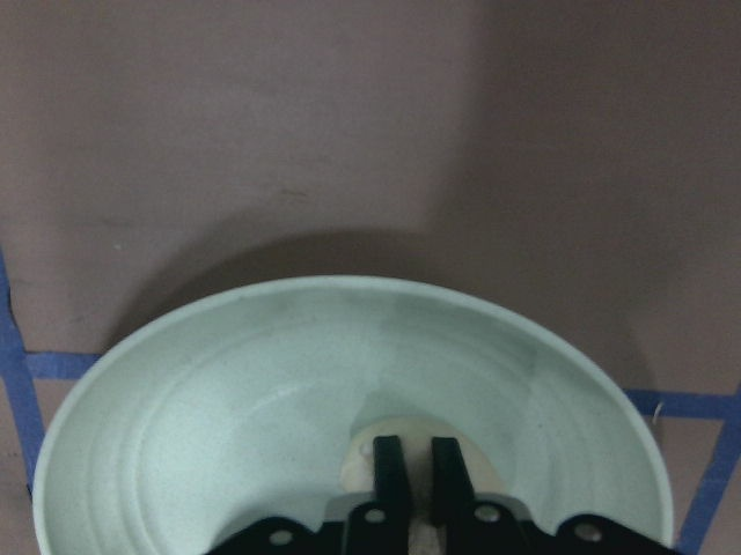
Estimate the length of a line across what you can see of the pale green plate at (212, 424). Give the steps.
Real size ≈ 15.9 cm
Opposite edges: (53, 421), (630, 405)
Apparent size = √((630 - 53)² + (421 - 405)²) = 577 px
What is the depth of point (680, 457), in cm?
18.3
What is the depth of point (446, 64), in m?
0.136
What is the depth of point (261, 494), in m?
0.188
